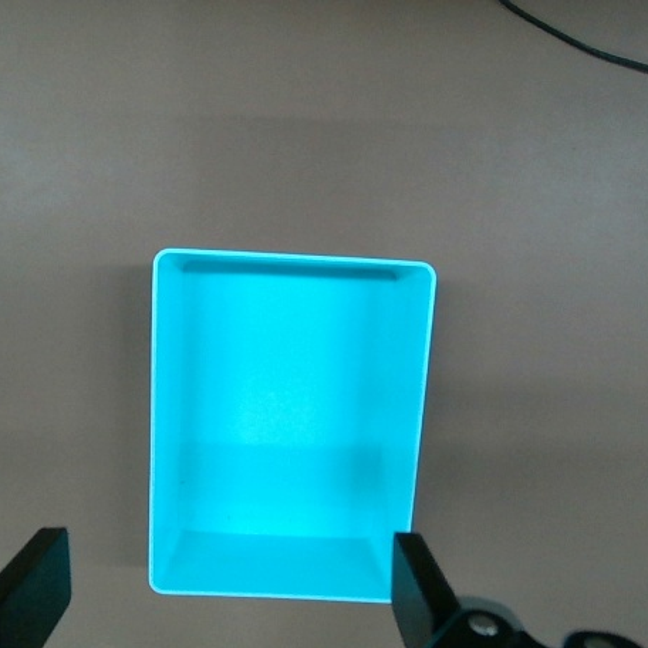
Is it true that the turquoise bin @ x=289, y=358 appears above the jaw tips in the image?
yes
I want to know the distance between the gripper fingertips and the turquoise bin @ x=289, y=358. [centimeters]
37.7 centimeters
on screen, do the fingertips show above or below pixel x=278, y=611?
above
